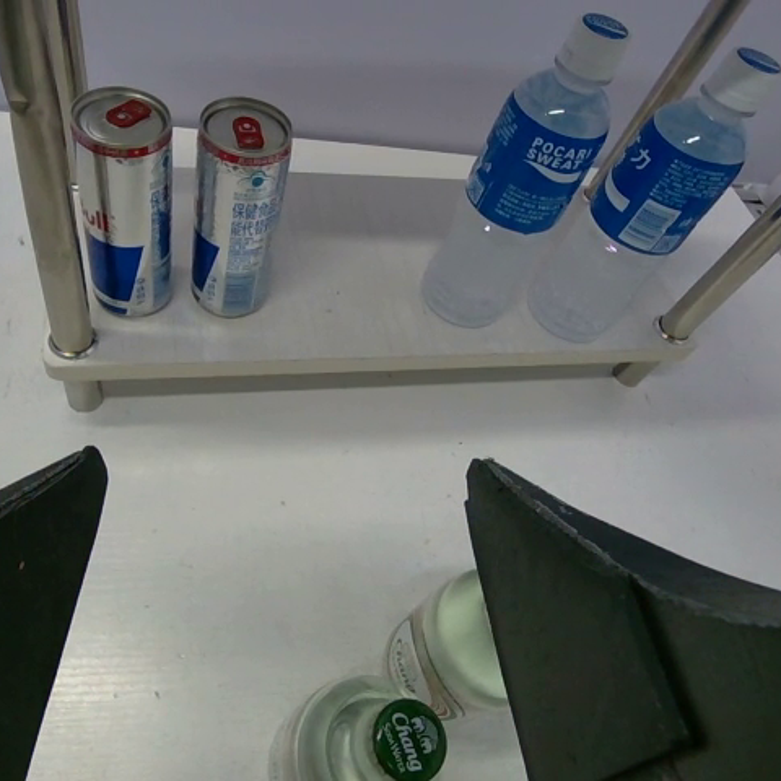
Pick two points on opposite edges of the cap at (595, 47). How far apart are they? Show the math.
True size ≈ 3.0 cm
Edges: (569, 34), (620, 59)
Size in pixels = sqrt((620 - 569)^2 + (59 - 34)^2) = 57 px
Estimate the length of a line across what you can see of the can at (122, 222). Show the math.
True size ≈ 13.7 cm
Edges: (122, 88), (122, 314)
Size in pixels = 314 - 88 = 226 px
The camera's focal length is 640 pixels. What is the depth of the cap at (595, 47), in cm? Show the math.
Distance from the camera = focal length * true size / size in pixels = 640 * 3.0 / 57 = 33.7 cm
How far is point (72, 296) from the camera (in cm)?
36.2
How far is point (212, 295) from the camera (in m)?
0.422
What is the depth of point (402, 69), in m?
0.620
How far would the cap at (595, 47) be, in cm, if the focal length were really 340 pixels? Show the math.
Distance from the camera = focal length * true size / size in pixels = 340 * 3.0 / 57 = 17.9 cm
